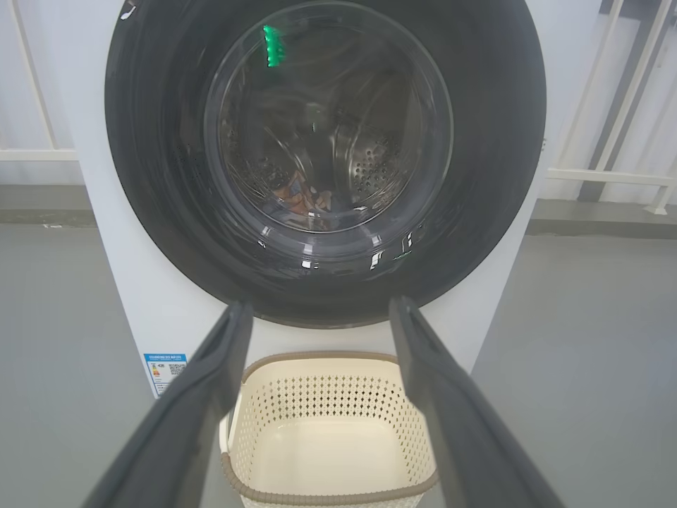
Q: Tell me if the railing at pixel <633, 92> is nearer to the camera than 3000 millimeters. (Y/N)
A: Y
Q: Which is further off, pixel <367, 393> or pixel <393, 45>?
A: pixel <367, 393>
Q: Which is farther away in this picture, pixel <75, 19> or pixel <563, 41>?
A: pixel <563, 41>
Q: Tell me the distance from the viewpoint to pixel <161, 169>. Report lengths in millimeters. Just the number.
A: 377
Q: Can you tell how far pixel <1, 486> is from the camera, in millimeters? Just the number.
A: 465
Q: Report the depth value at pixel <492, 140>. Report lengths in millimeters. Just the number.
A: 382
